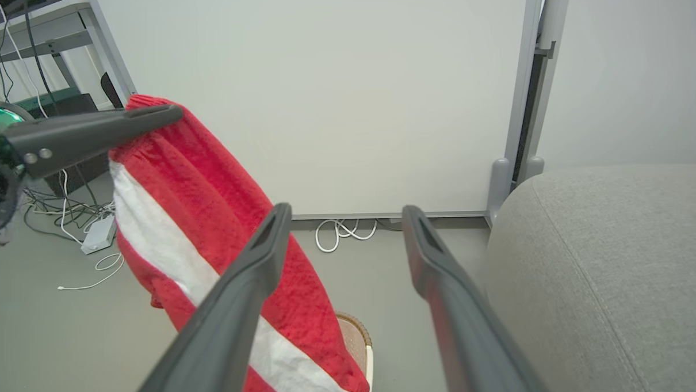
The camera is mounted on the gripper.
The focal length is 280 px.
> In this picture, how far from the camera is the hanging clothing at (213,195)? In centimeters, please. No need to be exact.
around 18 centimeters
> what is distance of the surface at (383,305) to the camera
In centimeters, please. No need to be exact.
around 68 centimeters
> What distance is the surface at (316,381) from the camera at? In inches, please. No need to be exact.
around 9 inches
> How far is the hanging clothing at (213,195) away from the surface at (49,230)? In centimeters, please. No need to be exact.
around 166 centimeters
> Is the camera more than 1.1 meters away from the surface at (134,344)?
no
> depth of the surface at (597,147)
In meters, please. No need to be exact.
around 0.65 meters
